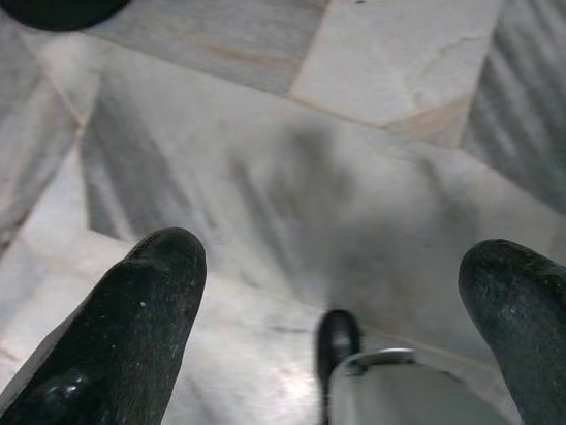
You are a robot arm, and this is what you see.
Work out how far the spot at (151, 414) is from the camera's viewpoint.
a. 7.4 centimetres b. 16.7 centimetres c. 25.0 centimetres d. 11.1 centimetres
a.
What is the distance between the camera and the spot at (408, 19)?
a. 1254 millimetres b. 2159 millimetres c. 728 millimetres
c.
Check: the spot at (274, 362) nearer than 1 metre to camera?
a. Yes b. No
a.
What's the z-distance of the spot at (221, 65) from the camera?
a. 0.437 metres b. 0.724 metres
b.
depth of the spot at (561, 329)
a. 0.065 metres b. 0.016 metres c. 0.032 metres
a.
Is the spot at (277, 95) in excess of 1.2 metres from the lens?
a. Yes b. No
b.
